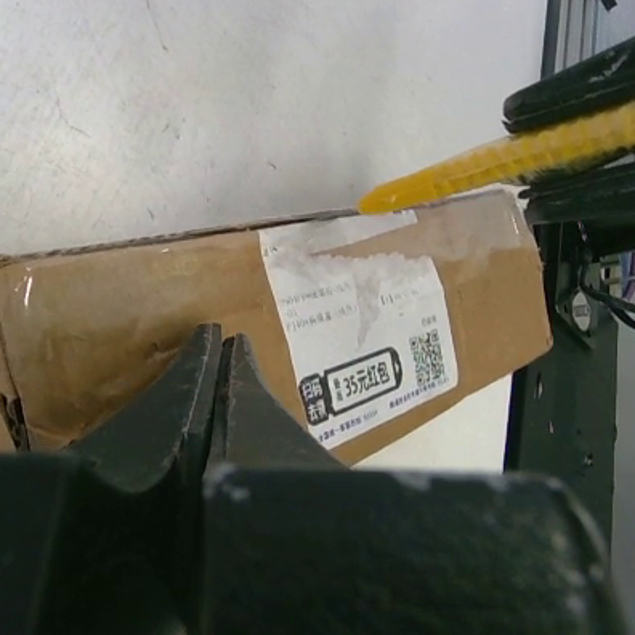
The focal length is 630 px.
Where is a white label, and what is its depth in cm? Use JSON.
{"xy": [364, 321], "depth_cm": 18.4}
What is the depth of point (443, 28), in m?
0.408
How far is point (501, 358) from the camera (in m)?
0.228
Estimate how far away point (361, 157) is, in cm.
32.7
